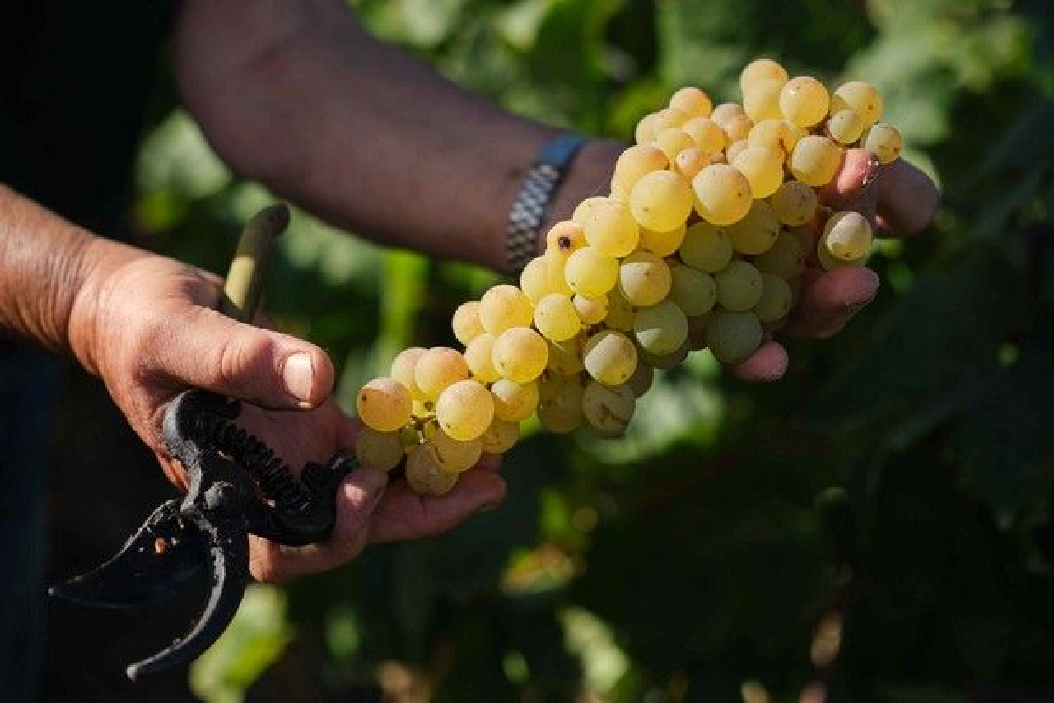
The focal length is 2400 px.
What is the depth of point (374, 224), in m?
1.056
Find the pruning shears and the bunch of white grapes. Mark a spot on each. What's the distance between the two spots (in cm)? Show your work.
Pruning shears: pixel (216, 494), depth ~ 77.6 cm
Bunch of white grapes: pixel (638, 277), depth ~ 81.4 cm
Offset in the image plane ~ 15.6 cm
Depth offset = 81.4 - 77.6 = 3.8 cm
Total distance = sqrt(offset in the image plane**2 + depth offset**2) = sqrt(15.6**2 + 3.8**2) = 16.1 cm
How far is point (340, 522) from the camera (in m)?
0.812
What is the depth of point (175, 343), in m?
0.812
